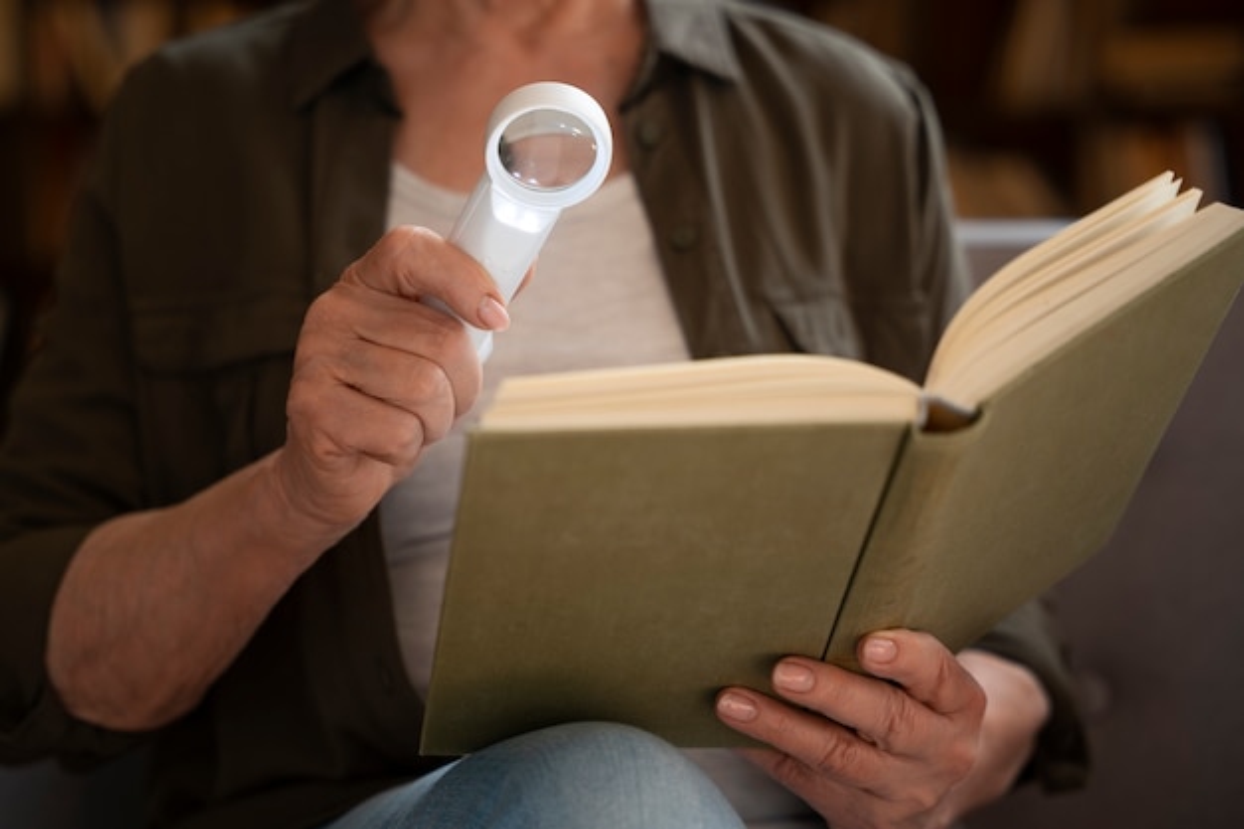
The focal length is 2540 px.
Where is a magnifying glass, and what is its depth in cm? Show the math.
Pixel: (531, 179)
Edges: (471, 338), (573, 88)
Span in the image = √((573 − 471)² + (338 − 88)²) = 270 px
True span ≈ 9.3 cm
Distance from the camera = focal length × true span ÷ span in the image = 2540 × 9.3 ÷ 270 = 87.5 cm
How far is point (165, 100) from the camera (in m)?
1.213
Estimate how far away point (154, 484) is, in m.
1.174
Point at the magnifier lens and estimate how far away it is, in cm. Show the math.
Pixel: (547, 150)
Edges: (497, 150), (595, 150)
Span in the image = 595 − 497 = 98 px
True span ≈ 3.3 cm
Distance from the camera = focal length × true span ÷ span in the image = 2540 × 3.3 ÷ 98 = 85.5 cm
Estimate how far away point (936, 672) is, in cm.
95.5
